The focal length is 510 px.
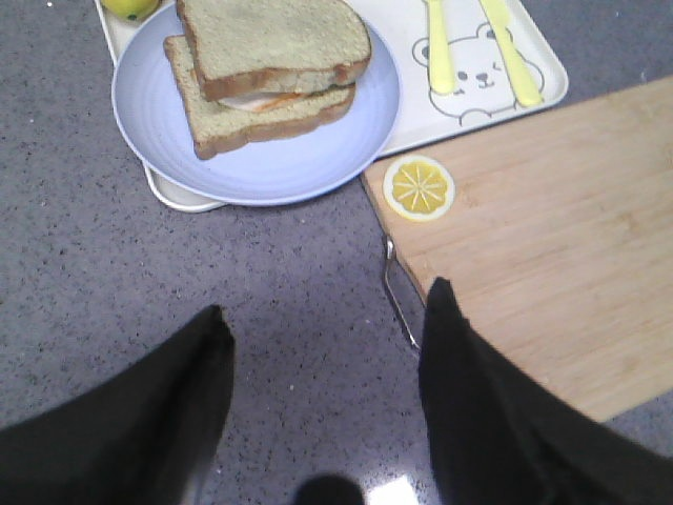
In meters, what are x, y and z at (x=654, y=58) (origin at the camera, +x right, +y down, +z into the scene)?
(0.312, -0.168, 0.511)

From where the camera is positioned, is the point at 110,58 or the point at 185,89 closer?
the point at 185,89

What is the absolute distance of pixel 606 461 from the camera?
0.216 ft

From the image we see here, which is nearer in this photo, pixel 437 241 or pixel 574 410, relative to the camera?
pixel 574 410

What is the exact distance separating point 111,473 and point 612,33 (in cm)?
59.1

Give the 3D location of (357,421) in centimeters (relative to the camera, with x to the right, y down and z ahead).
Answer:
(1.3, 13.1, 35.4)

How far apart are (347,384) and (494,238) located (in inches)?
6.20

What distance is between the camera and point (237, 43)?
0.38 metres

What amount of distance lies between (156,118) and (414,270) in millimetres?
236

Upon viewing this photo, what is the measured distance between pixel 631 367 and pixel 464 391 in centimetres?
33.7

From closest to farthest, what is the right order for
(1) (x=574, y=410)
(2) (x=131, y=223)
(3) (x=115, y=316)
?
(1) (x=574, y=410)
(3) (x=115, y=316)
(2) (x=131, y=223)

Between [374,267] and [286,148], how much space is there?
0.385 ft

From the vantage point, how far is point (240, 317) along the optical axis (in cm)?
37.4

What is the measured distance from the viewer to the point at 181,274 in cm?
38.3

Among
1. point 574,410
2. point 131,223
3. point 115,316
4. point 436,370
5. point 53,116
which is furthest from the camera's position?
point 53,116

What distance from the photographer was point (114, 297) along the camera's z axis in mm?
372

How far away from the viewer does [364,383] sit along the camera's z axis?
364 millimetres

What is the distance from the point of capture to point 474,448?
0.293 feet

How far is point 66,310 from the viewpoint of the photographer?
1.197 feet

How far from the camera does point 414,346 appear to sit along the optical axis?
0.37 m

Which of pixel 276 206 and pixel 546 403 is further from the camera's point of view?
pixel 276 206

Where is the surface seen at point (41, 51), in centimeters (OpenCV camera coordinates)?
(-25.3, -15.2, 44.5)

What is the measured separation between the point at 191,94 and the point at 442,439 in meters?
0.36
